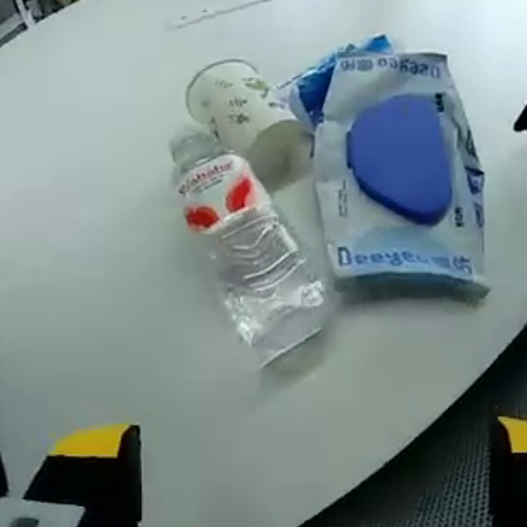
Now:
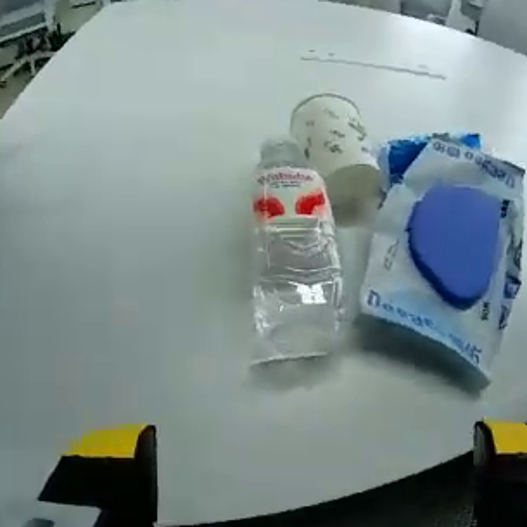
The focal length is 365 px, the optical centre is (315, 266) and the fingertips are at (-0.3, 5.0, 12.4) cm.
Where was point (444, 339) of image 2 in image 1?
[428, 266]
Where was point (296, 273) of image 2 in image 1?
[256, 278]
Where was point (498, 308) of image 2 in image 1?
[470, 208]
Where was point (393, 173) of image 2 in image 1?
[311, 111]
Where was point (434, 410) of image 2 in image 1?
[439, 338]
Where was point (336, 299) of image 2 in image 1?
[307, 276]
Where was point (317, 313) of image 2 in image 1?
[294, 299]
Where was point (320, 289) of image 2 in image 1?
[287, 279]
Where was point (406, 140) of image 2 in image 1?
[312, 73]
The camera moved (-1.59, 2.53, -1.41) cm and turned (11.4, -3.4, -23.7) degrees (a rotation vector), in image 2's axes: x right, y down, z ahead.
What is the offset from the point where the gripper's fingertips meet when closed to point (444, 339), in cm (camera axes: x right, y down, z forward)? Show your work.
Match in image 1: (428, 266)
Lens distortion: small
With the camera's turn undone = (428, 266) rotated by (-11.4, 3.4, 23.7) degrees = (430, 391)
Shift in y = 391 − 339 = 52 px
Pixels from centre = 391 − 266 = 125 px
Depth = (focal length × move down − pixels from centre × move ahead) / shift = (365 × 2.53 − 125 × (-1.41)) / 52 = (923.45 − (-176.25)) / 52 = 1099.7 / 52 = 21.1 cm
Right of the camera ≈ 7.9 cm
Down from the camera ≈ 4.4 cm
From the fingertips = (right, down, depth) − fingertips = (7.9, 4.4, 21.1) − (-0.3, 5.0, 12.4) = (8.2, -0.6, 8.7) cm
Between the fingers? no
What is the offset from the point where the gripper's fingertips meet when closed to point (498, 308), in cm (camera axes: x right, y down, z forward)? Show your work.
Match in image 1: (470, 208)
Lens distortion: large, but it mostly cancels out here
With the camera's turn undone = (470, 208) rotated by (-11.4, 3.4, 23.7) degrees = (492, 352)
Shift in y = 352 − 308 = 44 px
Pixels from centre = 352 − 266 = 86 px
Depth = (focal length × move down − pixels from centre × move ahead) / shift = (365 × 2.53 − 86 × (-1.41)) / 44 = (923.45 − (-121.26)) / 44 = 1044.71 / 44 = 23.7 cm
Right of the camera ≈ 13.1 cm
Down from the camera ≈ 3.0 cm
From the fingertips = (right, down, depth) − fingertips = (13.1, 3.0, 23.7) − (-0.3, 5.0, 12.4) = (13.4, -2.0, 11.3) cm
Between the fingers? no
